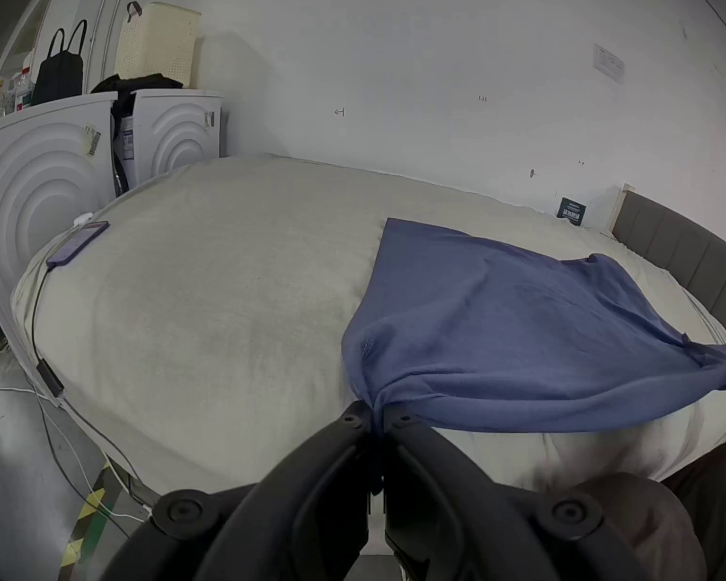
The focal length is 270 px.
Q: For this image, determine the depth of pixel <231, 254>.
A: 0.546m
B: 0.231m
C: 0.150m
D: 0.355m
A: D
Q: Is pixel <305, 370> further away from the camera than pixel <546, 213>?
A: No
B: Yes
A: A
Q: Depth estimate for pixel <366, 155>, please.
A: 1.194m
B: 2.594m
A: A
